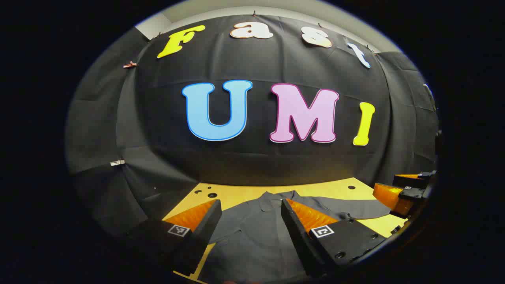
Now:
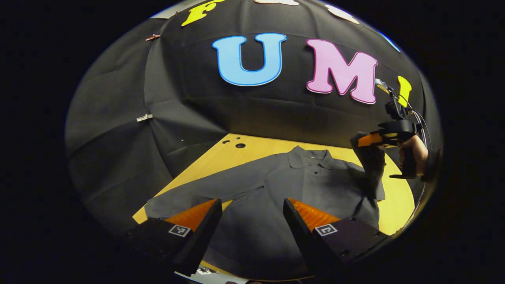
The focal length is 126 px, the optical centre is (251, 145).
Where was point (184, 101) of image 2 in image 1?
[154, 149]
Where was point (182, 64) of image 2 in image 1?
[153, 110]
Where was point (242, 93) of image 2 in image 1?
[210, 147]
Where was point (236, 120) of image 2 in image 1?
[206, 171]
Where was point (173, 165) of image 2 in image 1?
[150, 210]
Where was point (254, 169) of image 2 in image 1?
[229, 218]
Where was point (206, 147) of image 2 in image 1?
[178, 195]
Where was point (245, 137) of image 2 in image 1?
[215, 186]
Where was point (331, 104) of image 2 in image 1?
[294, 150]
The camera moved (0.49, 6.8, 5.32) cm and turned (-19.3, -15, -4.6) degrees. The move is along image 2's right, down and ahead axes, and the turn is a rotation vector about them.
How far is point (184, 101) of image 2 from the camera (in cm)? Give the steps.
In image 1: (154, 149)
Lens distortion: too large to triangulate
Estimated depth ≈ 66.8 cm
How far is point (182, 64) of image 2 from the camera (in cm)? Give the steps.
In image 1: (153, 110)
Lens distortion: too large to triangulate
Estimated depth ≈ 49.4 cm
